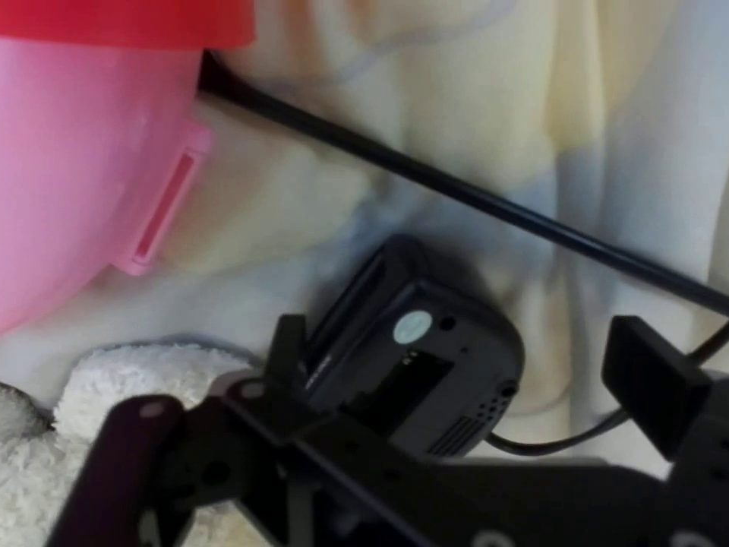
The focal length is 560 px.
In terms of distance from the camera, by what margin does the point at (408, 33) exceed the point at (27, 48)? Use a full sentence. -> The point at (408, 33) is more remote from the camera than the point at (27, 48) by 0.035 m.
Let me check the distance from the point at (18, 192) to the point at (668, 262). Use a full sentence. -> The distance of the point at (18, 192) from the point at (668, 262) is about 0.183 m.
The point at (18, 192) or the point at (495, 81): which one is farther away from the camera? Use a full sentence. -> Of the two, the point at (18, 192) and the point at (495, 81), the farther is the point at (495, 81).
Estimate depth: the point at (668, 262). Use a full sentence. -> The point at (668, 262) sits 0.177 m from the camera.
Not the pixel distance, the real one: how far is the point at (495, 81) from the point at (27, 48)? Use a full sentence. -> The Euclidean distance from the point at (495, 81) to the point at (27, 48) measures 0.112 m.
